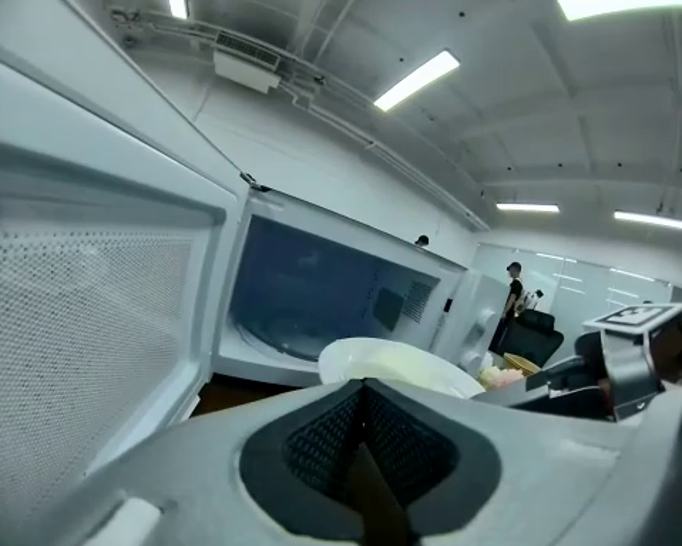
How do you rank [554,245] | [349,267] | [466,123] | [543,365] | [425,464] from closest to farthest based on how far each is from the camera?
[425,464], [349,267], [543,365], [466,123], [554,245]

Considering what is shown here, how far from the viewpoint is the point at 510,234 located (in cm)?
410.9

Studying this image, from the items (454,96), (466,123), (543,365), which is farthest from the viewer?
(466,123)

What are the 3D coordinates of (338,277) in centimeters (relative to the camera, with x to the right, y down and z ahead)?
(-0.8, 1.1, 55.0)

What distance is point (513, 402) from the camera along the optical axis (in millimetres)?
102

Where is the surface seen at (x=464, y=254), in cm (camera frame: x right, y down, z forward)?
(304.1, -46.8, 475.7)

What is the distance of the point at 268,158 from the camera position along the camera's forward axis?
3093 mm

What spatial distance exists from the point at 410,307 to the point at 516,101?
12.310 ft

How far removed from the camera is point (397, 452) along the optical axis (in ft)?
0.233

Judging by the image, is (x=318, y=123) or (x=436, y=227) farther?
(x=436, y=227)

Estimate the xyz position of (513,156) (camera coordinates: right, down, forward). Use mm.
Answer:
(3177, -2249, 2994)

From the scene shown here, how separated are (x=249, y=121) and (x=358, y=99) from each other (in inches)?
66.61

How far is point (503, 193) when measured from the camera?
389.9cm

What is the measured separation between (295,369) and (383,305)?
249mm

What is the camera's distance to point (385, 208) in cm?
388.2

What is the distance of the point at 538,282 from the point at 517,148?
2.710 metres

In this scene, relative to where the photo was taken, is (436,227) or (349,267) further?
(436,227)

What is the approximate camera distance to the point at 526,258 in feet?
12.107

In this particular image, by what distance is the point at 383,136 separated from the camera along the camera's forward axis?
3.258 m

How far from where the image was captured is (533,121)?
2061 millimetres

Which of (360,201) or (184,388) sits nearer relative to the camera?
(184,388)

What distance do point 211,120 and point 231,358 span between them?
3895 mm

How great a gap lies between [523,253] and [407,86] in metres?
4.166
